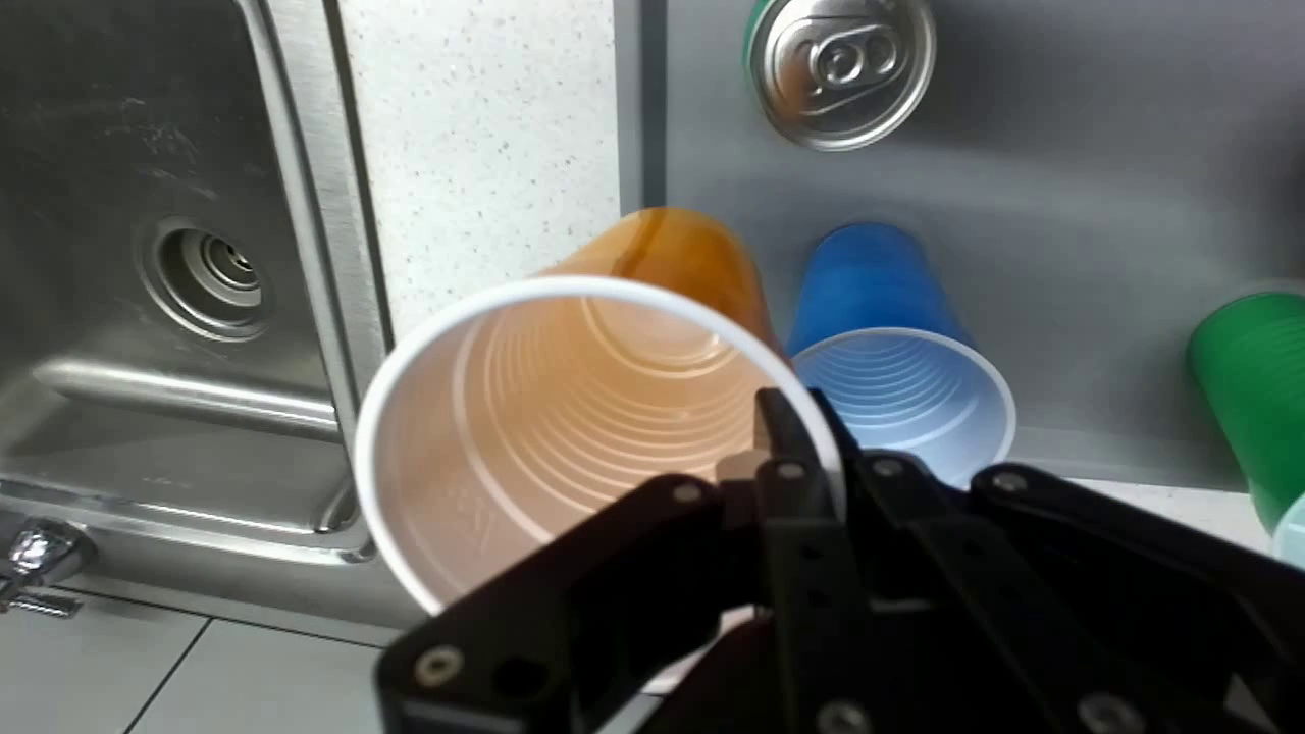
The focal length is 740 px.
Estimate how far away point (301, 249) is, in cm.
41.8
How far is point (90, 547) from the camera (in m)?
0.610
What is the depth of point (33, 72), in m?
0.517
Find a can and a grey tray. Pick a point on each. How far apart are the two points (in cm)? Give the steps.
Can: pixel (840, 54), depth ≈ 21.7 cm
Grey tray: pixel (1089, 169), depth ≈ 32.7 cm
Difference in the image plane ≈ 13.6 cm
Depth difference = 32.7 − 21.7 = 11.0 cm
Distance = √(difference in the image plane² + depth difference²) = √(13.6² + 11.0²) = 17.5 cm
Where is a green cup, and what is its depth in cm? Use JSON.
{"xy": [1248, 343], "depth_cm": 33.2}
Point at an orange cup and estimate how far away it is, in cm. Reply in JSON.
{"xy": [568, 388], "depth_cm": 22.4}
